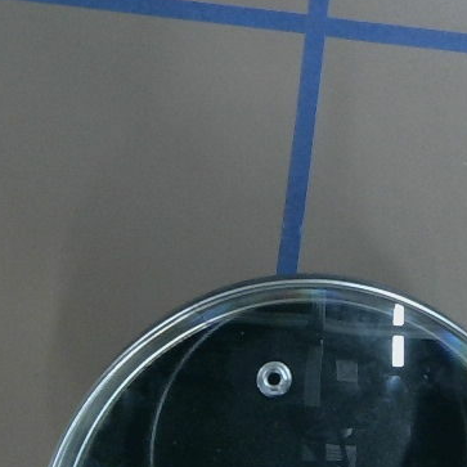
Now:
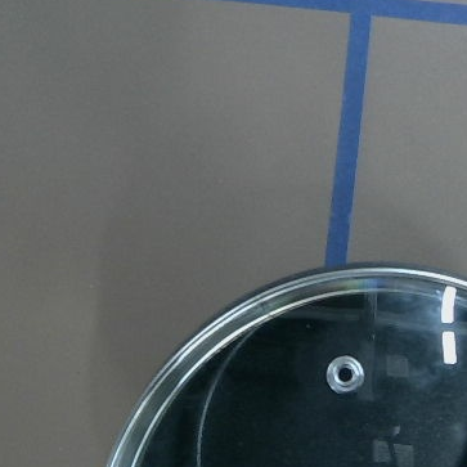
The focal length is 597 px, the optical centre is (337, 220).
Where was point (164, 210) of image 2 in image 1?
[122, 219]
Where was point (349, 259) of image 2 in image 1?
[299, 267]
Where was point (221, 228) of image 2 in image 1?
[178, 237]
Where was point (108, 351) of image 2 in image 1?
[67, 355]
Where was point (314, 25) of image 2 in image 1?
[270, 44]
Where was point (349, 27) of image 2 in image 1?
[303, 47]
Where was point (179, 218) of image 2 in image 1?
[137, 227]
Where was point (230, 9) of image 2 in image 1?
[190, 28]
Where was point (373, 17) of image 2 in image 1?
[327, 38]
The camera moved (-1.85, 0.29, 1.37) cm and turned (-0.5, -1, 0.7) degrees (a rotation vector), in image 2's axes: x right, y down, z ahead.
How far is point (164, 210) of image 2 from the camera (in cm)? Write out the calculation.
Match in image 1: (122, 219)
Lens distortion: small
With the camera's turn undone = (122, 219) rotated by (0.5, 1, -0.7) degrees = (134, 216)
Disparity in x = 134 − 164 = -30 px
Pixels from centre = 134 − 337 = -203 px
Depth = (focal length × move right − pixels from centre × move ahead) ÷ disparity = (597 × (-1.85) − (-203) × 1.37) ÷ (-30) = (-1104.45 − (-278.11)) ÷ (-30) = -826.34 ÷ (-30) = 27.5 cm
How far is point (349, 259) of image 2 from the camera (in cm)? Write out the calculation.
Match in image 1: (299, 267)
Lens distortion: small
With the camera's turn undone = (299, 267) rotated by (0.5, 1, -0.7) degrees = (310, 262)
Disparity in x = 310 − 349 = -39 px
Pixels from centre = 310 − 337 = -27 px
Depth = (focal length × move right − pixels from centre × move ahead) ÷ disparity = (597 × (-1.85) − (-27) × 1.37) ÷ (-39) = (-1104.45 − (-36.99)) ÷ (-39) = -1067.46 ÷ (-39) = 27.4 cm
